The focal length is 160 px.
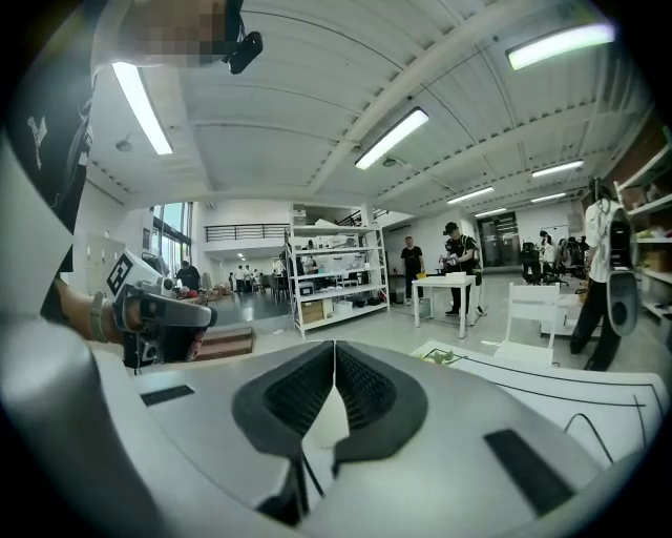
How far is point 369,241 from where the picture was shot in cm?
373.4

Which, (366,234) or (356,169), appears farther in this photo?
(366,234)

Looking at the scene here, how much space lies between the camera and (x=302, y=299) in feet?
8.300

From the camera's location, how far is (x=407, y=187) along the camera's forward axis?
3.214 metres

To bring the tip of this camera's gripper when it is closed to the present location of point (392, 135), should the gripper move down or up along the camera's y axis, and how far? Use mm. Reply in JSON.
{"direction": "up", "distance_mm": 1535}

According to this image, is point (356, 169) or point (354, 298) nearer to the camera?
point (356, 169)

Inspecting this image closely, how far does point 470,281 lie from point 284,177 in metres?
3.492

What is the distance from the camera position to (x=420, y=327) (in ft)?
7.402

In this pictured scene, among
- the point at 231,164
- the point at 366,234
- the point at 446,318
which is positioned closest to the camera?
the point at 231,164

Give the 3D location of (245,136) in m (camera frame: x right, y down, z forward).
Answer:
(-1.178, -1.661, 1.515)

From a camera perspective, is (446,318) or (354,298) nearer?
(446,318)

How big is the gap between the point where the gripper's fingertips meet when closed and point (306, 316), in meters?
2.657

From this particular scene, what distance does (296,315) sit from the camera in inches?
110.34

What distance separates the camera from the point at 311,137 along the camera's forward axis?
1.799 meters

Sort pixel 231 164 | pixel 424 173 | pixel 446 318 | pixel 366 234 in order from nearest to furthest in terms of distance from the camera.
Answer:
pixel 231 164 → pixel 446 318 → pixel 424 173 → pixel 366 234

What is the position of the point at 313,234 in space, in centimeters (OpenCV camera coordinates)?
(-48.6, -63.2, 316.7)

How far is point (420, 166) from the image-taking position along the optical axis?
103.21 inches

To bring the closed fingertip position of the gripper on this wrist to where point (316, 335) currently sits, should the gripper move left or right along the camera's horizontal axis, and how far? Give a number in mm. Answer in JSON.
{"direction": "left", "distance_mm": 335}

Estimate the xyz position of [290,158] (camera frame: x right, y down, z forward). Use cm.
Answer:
(-74.5, -171.1, 217.8)

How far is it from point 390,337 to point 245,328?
2.391 meters

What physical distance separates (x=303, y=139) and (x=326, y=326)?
3063 mm

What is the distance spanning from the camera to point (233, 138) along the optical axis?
148.5 centimetres

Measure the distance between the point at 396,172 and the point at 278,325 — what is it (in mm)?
3833

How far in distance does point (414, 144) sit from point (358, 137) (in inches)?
41.58

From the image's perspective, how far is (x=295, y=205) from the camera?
2769 millimetres

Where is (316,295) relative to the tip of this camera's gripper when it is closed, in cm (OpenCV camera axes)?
(-35.2, 46.7, 259.7)

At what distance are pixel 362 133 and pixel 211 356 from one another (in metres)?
3.598
